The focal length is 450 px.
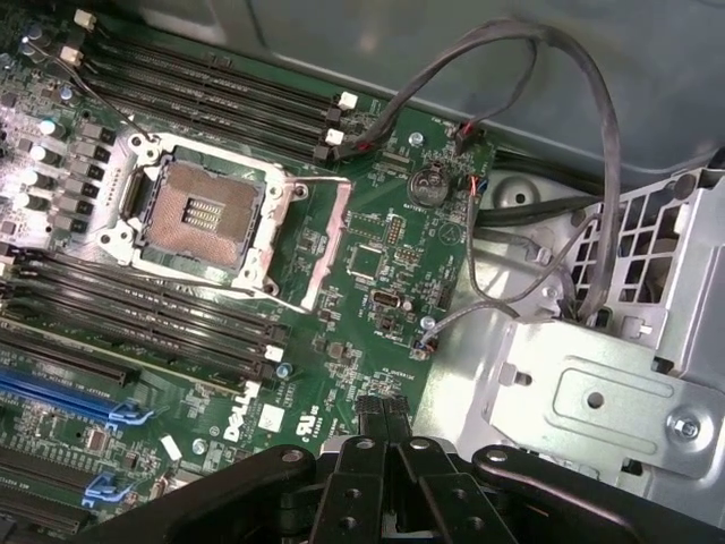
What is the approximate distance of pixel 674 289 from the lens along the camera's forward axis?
17.0cm

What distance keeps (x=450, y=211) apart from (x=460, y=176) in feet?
0.07

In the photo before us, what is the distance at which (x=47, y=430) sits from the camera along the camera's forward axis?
0.791ft

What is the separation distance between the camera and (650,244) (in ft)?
0.63

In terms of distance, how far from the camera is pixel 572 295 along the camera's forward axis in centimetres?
23.7

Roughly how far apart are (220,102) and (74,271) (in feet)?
0.40

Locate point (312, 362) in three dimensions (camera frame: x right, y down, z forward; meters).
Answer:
(-0.027, 0.046, 0.244)

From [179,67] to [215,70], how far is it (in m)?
0.02

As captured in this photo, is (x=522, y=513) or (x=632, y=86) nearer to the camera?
(x=522, y=513)

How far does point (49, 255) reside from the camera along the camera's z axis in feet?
0.79

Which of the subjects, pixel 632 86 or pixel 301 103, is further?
pixel 301 103

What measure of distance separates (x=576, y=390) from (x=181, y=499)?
13.9 centimetres

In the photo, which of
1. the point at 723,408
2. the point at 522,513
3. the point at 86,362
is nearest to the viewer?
the point at 522,513

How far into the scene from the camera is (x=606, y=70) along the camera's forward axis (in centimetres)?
16.9

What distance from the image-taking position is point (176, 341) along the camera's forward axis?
23.9cm

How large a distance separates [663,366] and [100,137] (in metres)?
0.29

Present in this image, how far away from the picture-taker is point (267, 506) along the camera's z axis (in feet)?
0.30

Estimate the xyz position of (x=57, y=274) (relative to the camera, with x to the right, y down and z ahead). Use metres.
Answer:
(-0.165, -0.002, 0.240)

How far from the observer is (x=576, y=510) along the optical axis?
8.5cm

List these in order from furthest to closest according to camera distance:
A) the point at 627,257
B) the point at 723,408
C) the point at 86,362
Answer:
the point at 86,362 → the point at 627,257 → the point at 723,408

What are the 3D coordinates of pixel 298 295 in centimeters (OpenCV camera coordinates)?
(-3.4, 1.0, 24.5)

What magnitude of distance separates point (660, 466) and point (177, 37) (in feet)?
1.01

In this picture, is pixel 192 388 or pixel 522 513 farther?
pixel 192 388
